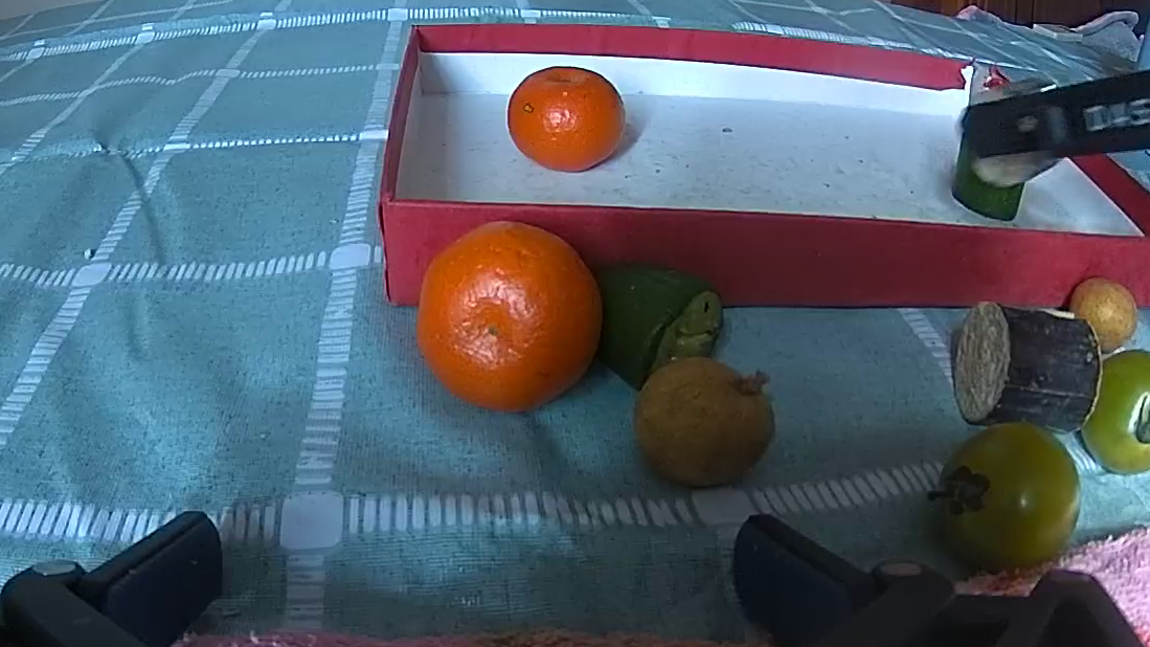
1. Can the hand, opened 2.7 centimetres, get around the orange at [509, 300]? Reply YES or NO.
NO
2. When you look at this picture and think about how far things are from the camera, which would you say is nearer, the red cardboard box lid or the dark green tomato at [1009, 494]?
the dark green tomato
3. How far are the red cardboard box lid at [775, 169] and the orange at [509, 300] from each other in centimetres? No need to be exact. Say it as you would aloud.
nineteen centimetres
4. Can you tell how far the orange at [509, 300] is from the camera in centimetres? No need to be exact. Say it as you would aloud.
seventeen centimetres
